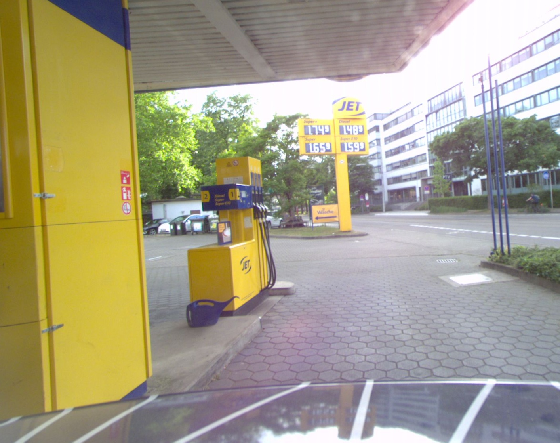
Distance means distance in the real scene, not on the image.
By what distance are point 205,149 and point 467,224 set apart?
47.4m

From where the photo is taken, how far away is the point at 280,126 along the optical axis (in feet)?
86.2

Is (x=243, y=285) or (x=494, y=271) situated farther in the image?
(x=494, y=271)

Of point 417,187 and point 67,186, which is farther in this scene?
point 417,187

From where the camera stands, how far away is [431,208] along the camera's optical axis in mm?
48293

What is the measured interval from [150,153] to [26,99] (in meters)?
37.7

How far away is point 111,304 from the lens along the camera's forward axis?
9.43 ft

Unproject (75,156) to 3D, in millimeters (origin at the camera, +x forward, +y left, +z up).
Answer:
(2660, 1223, 422)

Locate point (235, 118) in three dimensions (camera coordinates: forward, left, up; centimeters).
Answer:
(6074, 630, 1657)

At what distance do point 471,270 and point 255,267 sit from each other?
17.4 ft

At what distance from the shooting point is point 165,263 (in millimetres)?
15359

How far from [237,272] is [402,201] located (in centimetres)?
6857

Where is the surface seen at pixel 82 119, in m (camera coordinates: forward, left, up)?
(2.72, 1.22, 0.68)

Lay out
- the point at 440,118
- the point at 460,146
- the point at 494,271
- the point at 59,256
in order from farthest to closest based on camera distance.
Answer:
the point at 440,118, the point at 460,146, the point at 494,271, the point at 59,256

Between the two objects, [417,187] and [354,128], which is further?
[417,187]

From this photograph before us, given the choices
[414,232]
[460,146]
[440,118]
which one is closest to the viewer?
[414,232]

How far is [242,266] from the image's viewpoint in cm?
545

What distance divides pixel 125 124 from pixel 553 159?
101ft

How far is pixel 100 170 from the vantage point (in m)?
2.85

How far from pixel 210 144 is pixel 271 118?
113 feet

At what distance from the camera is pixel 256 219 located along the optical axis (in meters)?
5.89

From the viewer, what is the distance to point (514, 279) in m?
6.12

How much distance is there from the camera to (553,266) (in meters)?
5.27
